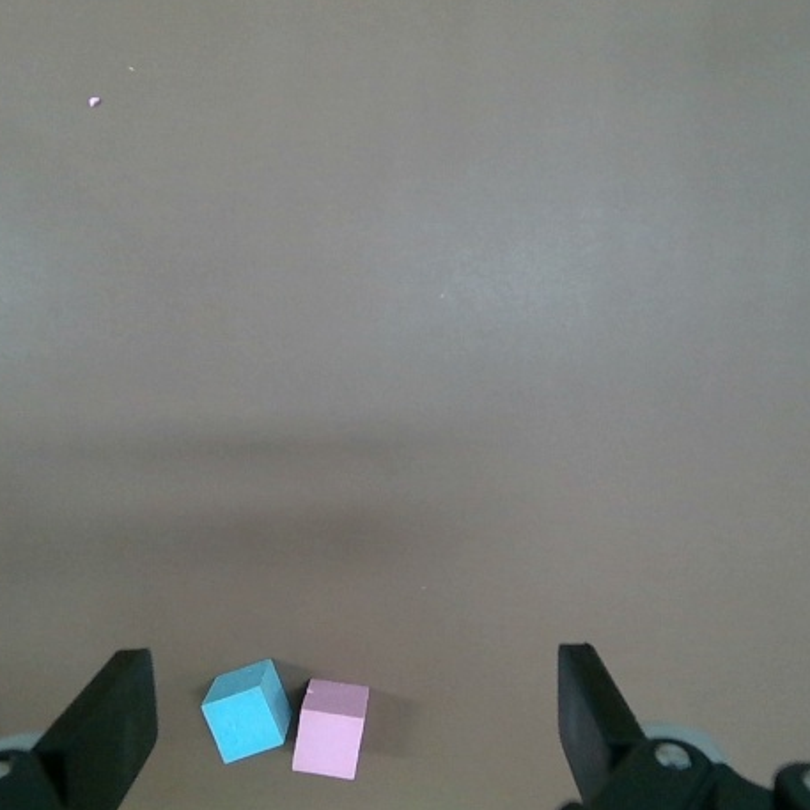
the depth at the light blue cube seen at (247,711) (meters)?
That's 0.623 m.
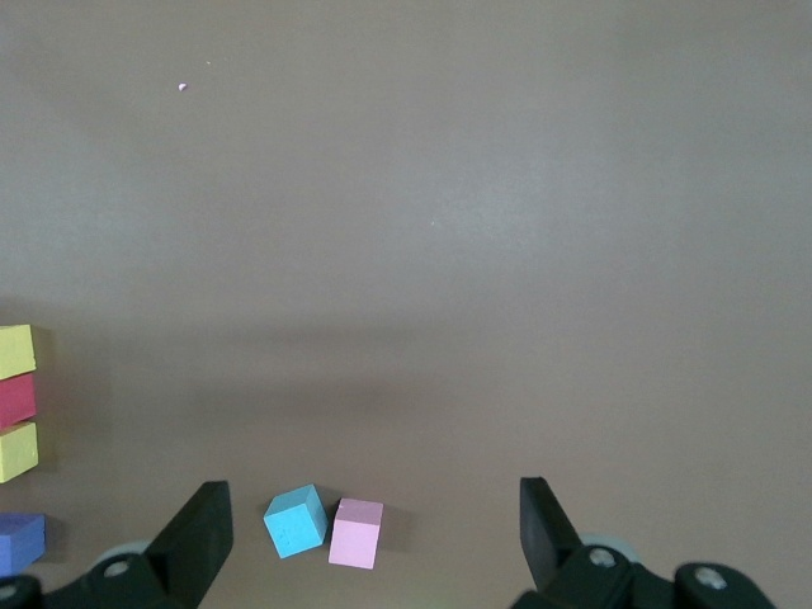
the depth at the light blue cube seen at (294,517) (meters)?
That's 0.625 m.
